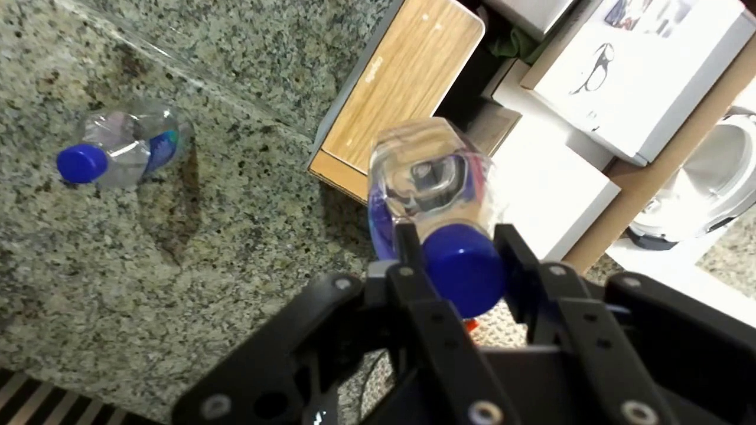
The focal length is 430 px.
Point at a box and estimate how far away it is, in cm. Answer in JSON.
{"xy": [634, 61], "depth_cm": 42.9}
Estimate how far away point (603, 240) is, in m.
0.479
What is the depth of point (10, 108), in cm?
48.4
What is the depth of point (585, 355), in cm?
8.6
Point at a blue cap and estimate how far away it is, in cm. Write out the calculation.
Location: (82, 158)
Endpoints: (82, 144), (82, 183)
Size in the image = 183 - 144 = 39 px
True size ≈ 3.1 cm
Depth = focal length · true size / size in the image = 430 · 3.1 / 39 = 34.2 cm
